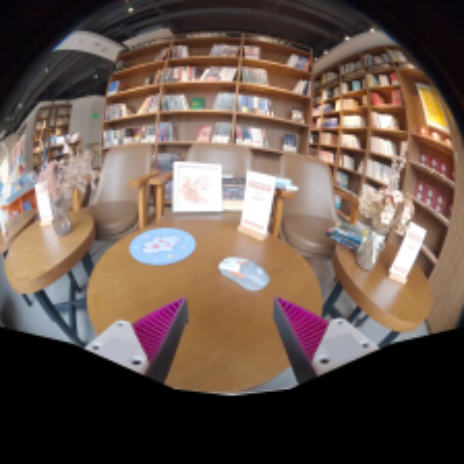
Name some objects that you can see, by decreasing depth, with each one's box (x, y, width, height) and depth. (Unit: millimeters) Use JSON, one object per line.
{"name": "book", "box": [197, 126, 14, 15], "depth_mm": 1957}
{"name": "book", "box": [282, 135, 16, 18], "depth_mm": 1915}
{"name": "book", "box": [191, 97, 14, 13], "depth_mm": 1728}
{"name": "brown leather chair", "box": [280, 153, 58, 104], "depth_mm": 1194}
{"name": "brown leather chair", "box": [83, 145, 68, 95], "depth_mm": 1018}
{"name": "white framed picture", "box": [172, 162, 50, 49], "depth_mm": 1007}
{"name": "white sign card", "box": [240, 170, 36, 66], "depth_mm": 565}
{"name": "round blue mouse pad", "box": [128, 228, 69, 37], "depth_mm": 510}
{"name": "glass vase", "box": [356, 230, 33, 41], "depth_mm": 456}
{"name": "computer mouse", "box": [218, 257, 51, 35], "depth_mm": 400}
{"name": "round wooden side table", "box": [87, 220, 236, 172], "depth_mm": 276}

